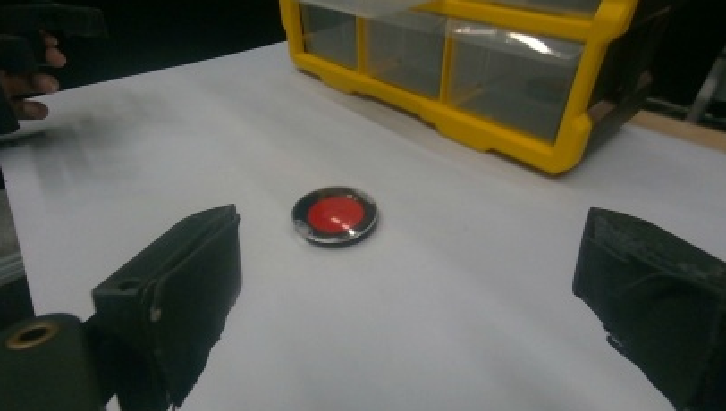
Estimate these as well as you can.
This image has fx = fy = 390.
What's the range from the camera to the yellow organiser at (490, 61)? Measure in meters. Roughly 0.322 meters from the viewpoint.
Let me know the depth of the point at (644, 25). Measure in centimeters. Depth: 28.4 centimeters.
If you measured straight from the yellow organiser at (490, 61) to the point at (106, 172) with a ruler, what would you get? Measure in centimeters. Approximately 34.7 centimeters.
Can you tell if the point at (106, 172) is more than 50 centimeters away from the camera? nope
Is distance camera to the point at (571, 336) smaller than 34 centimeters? yep
